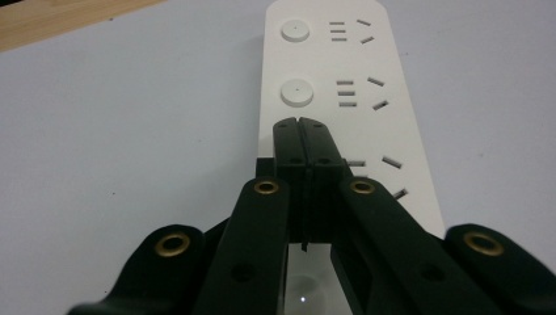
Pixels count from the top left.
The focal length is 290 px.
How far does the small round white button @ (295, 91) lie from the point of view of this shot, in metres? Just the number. 0.134
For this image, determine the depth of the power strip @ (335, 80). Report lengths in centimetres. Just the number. 13.9
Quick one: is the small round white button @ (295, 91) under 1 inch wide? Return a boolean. True
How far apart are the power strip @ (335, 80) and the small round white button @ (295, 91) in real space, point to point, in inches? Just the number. 0.8
